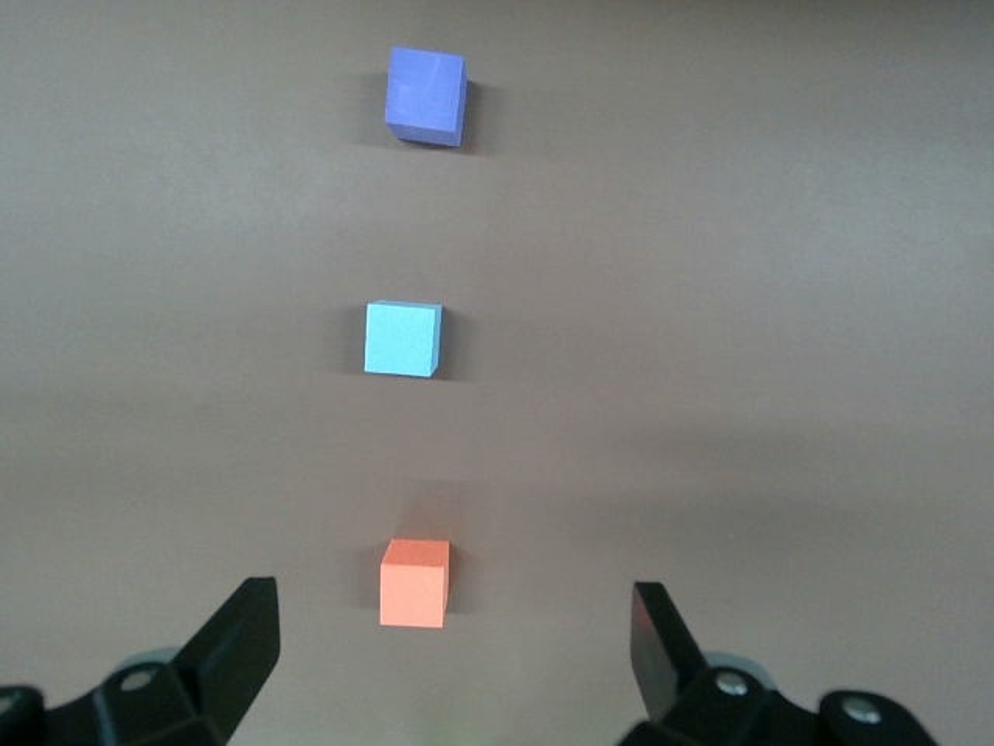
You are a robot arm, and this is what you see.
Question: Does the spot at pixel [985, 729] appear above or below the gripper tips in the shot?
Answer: below

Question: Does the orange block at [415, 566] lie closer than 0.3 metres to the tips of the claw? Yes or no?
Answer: no

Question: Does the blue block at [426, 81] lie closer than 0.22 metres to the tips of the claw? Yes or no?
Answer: no

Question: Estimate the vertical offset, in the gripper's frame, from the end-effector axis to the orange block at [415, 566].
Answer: 0.168 metres down

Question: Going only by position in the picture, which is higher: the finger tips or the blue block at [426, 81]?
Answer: the blue block at [426, 81]

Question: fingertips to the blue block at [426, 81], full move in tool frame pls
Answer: 0.047 metres left, 0.261 metres up, 0.360 metres forward

